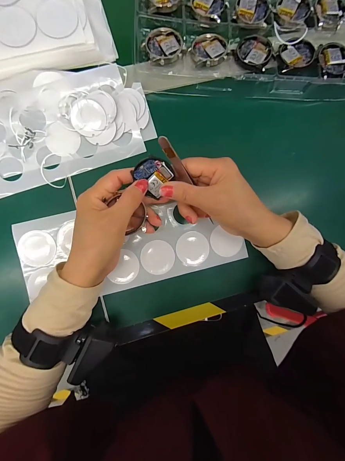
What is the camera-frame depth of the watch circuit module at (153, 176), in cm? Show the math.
Opposite edges: (169, 163), (145, 195)
Real size across the view: about 4.1 cm
Apparent size = sqrt((169 - 145)^2 + (195 - 163)^2) = 40 px
Focal length: about 230 px
Distance from the camera = focal length * real size / apparent size = 230 * 4.1 / 40 = 23.6 cm
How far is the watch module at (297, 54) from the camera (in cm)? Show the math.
Opposite edges: (278, 53), (315, 53)
Real size across the view: about 4.9 cm
Apparent size = 315 - 278 = 37 px
Distance from the camera = focal length * real size / apparent size = 230 * 4.9 / 37 = 30.5 cm
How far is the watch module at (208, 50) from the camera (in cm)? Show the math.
Opposite edges: (190, 50), (227, 50)
Real size across the view: about 4.8 cm
Apparent size = 227 - 190 = 37 px
Distance from the camera = focal length * real size / apparent size = 230 * 4.8 / 37 = 29.8 cm
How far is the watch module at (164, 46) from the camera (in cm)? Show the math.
Opposite edges: (141, 46), (183, 46)
Real size across the view: about 5.2 cm
Apparent size = 183 - 141 = 42 px
Distance from the camera = focal length * real size / apparent size = 230 * 5.2 / 42 = 28.5 cm
